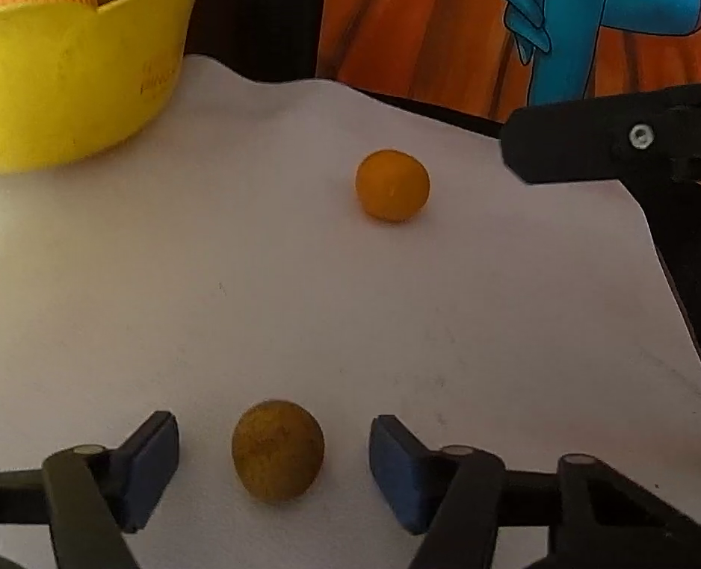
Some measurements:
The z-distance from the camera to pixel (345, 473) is 162 mm.
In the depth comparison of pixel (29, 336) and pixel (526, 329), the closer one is pixel (29, 336).
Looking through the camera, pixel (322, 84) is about 356 mm away.
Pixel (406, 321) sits 214 mm from the camera.
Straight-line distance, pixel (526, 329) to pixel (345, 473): 105 mm.
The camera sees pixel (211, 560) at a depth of 133 mm.
